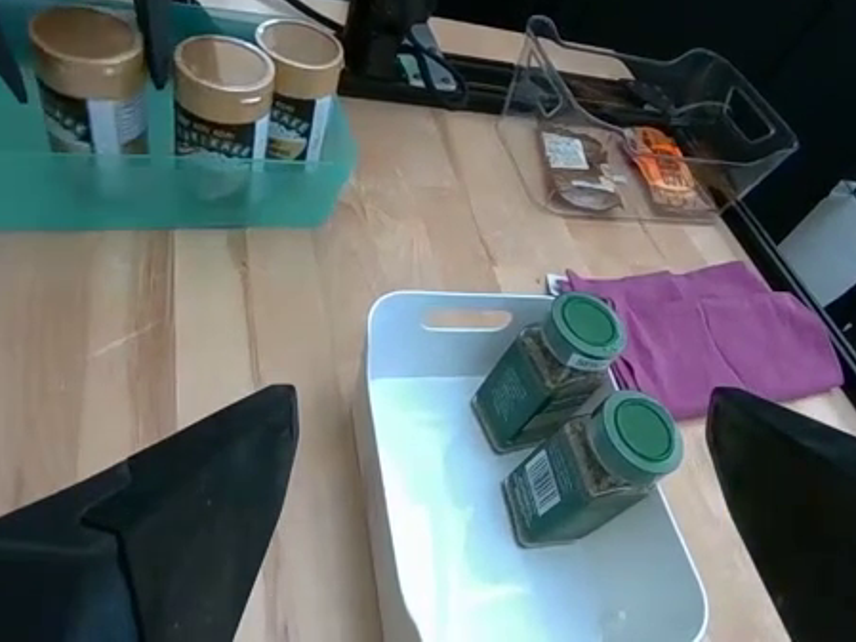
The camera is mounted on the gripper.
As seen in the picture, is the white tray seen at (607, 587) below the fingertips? Yes.
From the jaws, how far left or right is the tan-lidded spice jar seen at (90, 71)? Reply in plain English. For the tan-lidded spice jar seen at (90, 71): 20.6 centimeters left.
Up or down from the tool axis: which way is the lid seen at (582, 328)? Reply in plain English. To aim directly at the lid seen at (582, 328), the end effector must shift, in its own frame, down.
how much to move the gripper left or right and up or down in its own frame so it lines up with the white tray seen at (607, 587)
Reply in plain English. In the gripper frame, pointing the fingers straight at the white tray seen at (607, 587) calls for a shift of 7.9 centimeters right and 20.9 centimeters down.
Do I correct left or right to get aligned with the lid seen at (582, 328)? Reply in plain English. For the lid seen at (582, 328), it's right.
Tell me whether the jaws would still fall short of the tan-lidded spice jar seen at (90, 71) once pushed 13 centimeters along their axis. yes
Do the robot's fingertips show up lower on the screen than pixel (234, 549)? No.
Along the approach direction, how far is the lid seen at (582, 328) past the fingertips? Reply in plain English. About 20.3 centimeters.
